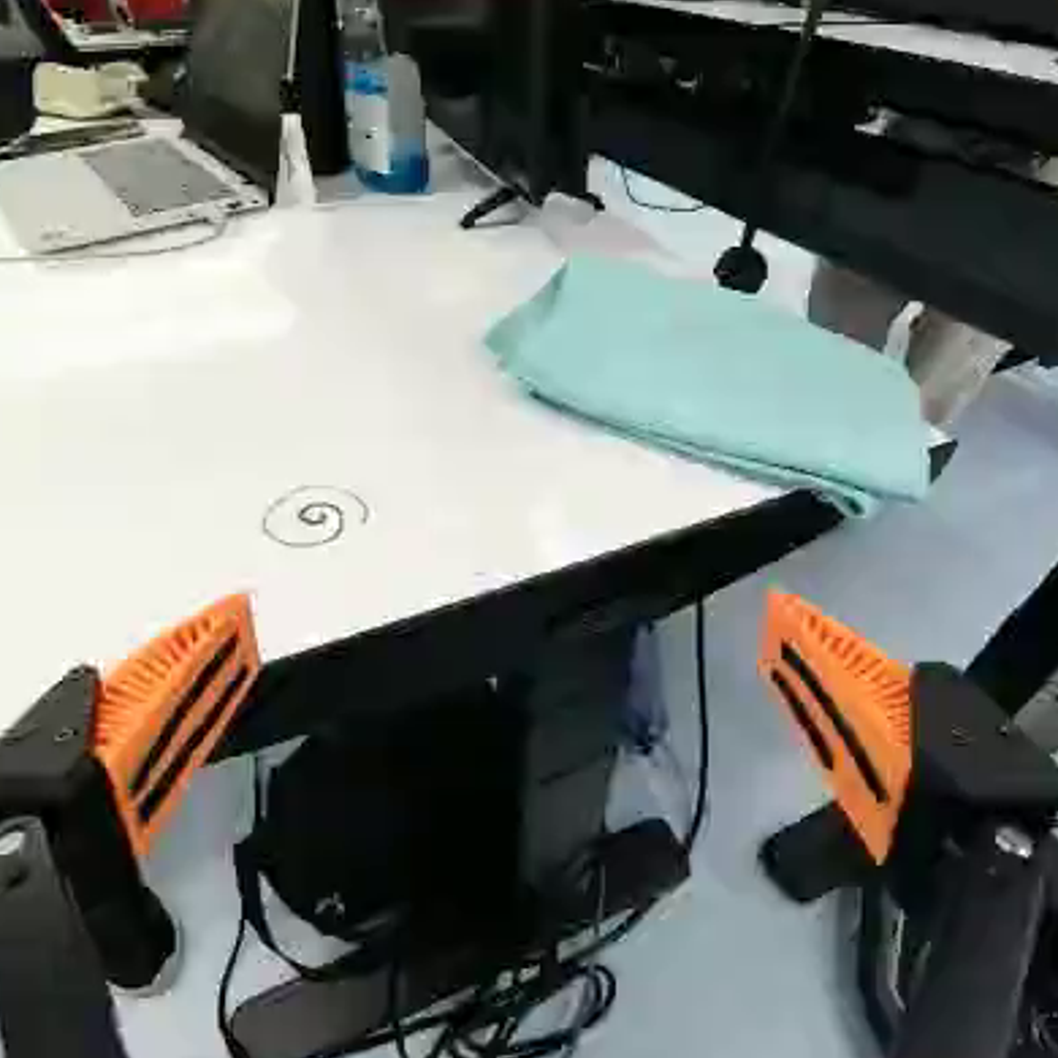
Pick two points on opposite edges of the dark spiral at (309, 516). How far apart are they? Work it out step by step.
True size ~ 5.3 cm
Edge pixels: (264, 516), (367, 516)
Apparent size = 367 - 264 = 103 px
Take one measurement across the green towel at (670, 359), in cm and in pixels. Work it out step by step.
True size ~ 28.1 cm
Edge pixels: (516, 306), (929, 450)
Apparent size = sqrt((929 - 516)**2 + (450 - 306)**2) = 437 px
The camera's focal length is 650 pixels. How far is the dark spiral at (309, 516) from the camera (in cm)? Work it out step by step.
Depth = focal length * true size / apparent size = 650 * 5.3 / 103 = 33.4 cm
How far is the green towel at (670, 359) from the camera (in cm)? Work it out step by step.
Depth = focal length * true size / apparent size = 650 * 28.1 / 437 = 41.8 cm
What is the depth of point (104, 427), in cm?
38.4
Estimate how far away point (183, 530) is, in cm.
32.3
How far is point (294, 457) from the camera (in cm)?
36.6
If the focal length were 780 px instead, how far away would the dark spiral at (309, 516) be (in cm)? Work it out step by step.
Depth = focal length * true size / apparent size = 780 * 5.3 / 103 = 40.1 cm
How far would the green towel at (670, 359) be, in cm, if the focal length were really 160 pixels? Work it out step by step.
Depth = focal length * true size / apparent size = 160 * 28.1 / 437 = 10.3 cm
